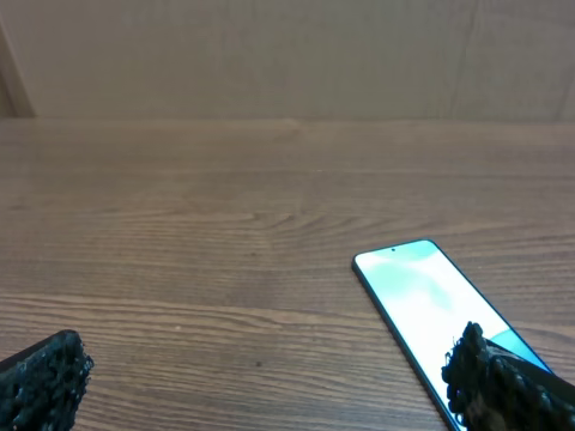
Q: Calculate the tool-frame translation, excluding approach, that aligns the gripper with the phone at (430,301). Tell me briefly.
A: Go 11.3 cm right and 10.7 cm down.
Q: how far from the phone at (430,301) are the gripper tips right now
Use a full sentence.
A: The gap between the jaw tips and the phone at (430,301) is about 22.0 cm.
